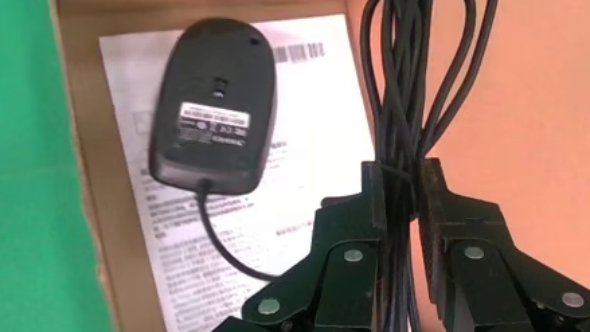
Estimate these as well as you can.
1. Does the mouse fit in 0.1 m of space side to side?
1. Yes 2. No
1.
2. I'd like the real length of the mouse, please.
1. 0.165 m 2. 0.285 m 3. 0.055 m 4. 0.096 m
4.
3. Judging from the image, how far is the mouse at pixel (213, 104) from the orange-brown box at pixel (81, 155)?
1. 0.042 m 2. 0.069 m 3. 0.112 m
2.
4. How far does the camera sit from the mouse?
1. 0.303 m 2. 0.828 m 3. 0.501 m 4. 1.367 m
1.
